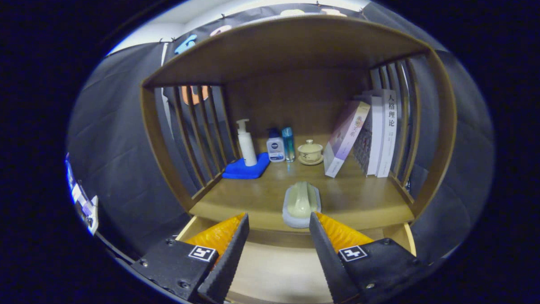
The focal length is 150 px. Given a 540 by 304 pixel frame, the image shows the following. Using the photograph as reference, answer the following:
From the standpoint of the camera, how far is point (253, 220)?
0.268 meters

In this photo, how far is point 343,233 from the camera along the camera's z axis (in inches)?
3.36

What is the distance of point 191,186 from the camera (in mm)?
1055

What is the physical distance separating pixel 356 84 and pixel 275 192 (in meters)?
0.473

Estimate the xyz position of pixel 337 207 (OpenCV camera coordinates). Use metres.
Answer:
(0.139, 0.133, 0.258)

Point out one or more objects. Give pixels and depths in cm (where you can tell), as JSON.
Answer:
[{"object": "lidded cup", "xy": [310, 152], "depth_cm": 43.6}, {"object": "blue cloth", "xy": [242, 170], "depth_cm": 46.0}, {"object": "wooden countertop", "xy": [361, 200], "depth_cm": 25.5}, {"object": "white pump bottle", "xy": [246, 143], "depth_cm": 48.8}, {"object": "pulled-out drawer", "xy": [276, 272]}, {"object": "slim teal bottle", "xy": [288, 143], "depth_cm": 49.8}]

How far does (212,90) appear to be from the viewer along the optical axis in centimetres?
44.9

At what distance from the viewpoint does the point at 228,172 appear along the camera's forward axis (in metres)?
0.471

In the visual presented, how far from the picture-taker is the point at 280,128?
518 millimetres

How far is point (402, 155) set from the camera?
0.236 m

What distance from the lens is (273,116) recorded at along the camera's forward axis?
0.505 meters

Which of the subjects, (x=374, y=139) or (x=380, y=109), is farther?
(x=374, y=139)

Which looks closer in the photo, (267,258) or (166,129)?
(267,258)

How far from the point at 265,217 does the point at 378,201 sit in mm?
254

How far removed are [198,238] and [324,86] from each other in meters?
0.520

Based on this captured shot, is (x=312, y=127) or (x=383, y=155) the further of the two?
(x=312, y=127)

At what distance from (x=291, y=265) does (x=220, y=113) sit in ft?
1.966

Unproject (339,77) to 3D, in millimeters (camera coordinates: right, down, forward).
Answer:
(227, -293, 380)
